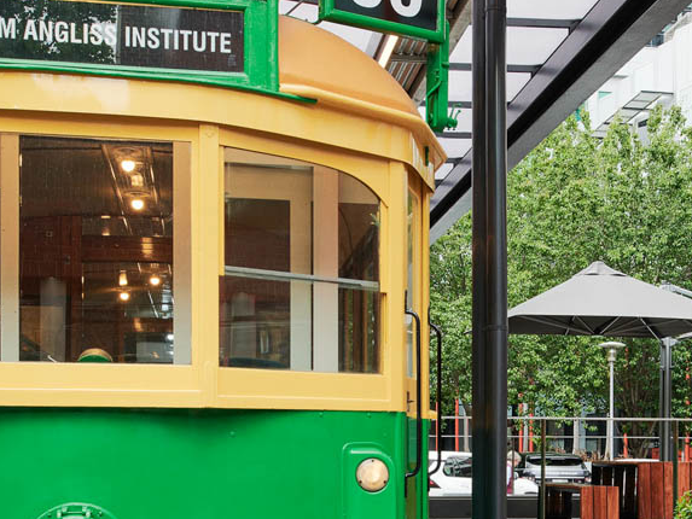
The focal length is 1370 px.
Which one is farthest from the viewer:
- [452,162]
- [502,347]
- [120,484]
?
[452,162]

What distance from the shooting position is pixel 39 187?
480 cm

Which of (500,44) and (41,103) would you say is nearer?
(41,103)

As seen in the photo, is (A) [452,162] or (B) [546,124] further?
(A) [452,162]

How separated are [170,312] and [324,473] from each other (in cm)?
81

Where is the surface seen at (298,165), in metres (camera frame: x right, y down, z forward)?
(-0.17, -0.34, 5.14)

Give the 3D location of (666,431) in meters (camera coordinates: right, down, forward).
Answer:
(2.83, 1.52, 11.93)

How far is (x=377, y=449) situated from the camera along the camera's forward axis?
16.9 feet

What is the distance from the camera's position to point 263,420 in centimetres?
492

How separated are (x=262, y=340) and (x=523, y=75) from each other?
711 centimetres

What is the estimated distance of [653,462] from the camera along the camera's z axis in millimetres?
13438

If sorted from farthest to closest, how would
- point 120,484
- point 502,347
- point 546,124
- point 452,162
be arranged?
point 452,162 > point 546,124 > point 502,347 > point 120,484

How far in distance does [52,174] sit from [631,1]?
206 inches

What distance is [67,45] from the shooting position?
4.85m

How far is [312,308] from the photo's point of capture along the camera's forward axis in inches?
201

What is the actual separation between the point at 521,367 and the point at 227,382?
25.7 m

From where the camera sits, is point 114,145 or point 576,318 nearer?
point 114,145

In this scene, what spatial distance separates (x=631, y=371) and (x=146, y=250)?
26973 millimetres

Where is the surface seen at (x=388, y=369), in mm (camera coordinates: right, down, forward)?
(165, 427, 5296)

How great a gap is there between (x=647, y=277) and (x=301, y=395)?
25.6 metres

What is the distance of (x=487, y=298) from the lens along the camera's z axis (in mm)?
7299

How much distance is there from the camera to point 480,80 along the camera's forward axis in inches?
291

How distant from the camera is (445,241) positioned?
34093 mm
